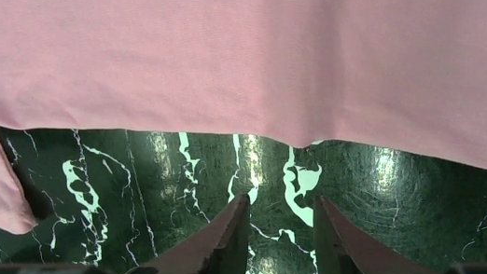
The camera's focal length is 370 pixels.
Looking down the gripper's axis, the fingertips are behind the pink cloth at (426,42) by 68 mm.
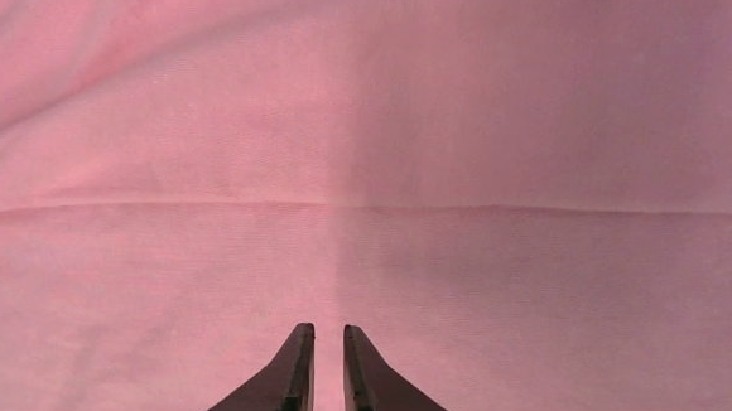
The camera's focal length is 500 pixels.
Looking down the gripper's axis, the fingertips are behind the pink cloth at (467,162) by 43 mm.
